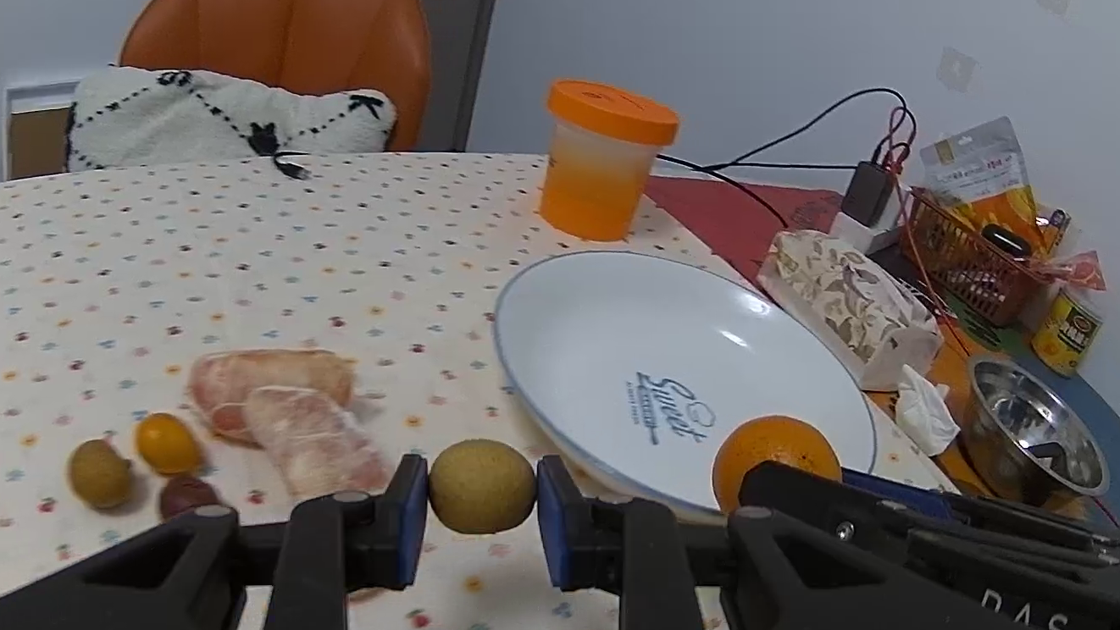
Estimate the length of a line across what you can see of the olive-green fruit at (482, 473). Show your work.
Physical size ~ 2.2 cm
Edge pixels: (482, 439), (482, 533)
Size in the image = 533 - 439 = 94 px
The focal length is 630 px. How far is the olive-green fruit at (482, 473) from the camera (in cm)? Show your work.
Depth = focal length * physical size / size in the image = 630 * 2.2 / 94 = 14.7 cm
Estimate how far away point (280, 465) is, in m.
0.22
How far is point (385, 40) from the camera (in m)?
0.82
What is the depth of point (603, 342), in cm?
34.7
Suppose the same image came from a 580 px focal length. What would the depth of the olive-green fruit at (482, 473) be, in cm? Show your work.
Depth = focal length * physical size / size in the image = 580 * 2.2 / 94 = 13.6 cm
